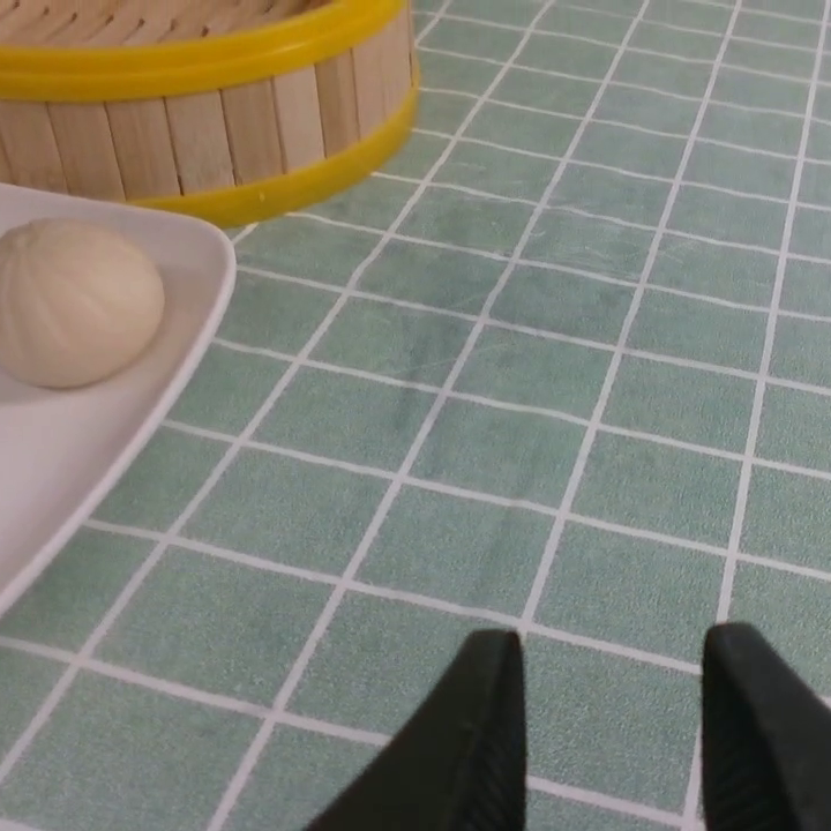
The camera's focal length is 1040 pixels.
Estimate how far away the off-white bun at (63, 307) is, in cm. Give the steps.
True size ≈ 4.8 cm
Edges: (44, 386), (85, 223)
Size in pixels = √((85 − 44)² + (386 − 223)²) = 168 px
Depth = focal length × true size / size in pixels = 1040 × 4.8 / 168 = 29.7 cm
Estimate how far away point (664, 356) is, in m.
0.35
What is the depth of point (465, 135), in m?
0.46
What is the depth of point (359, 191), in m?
0.41
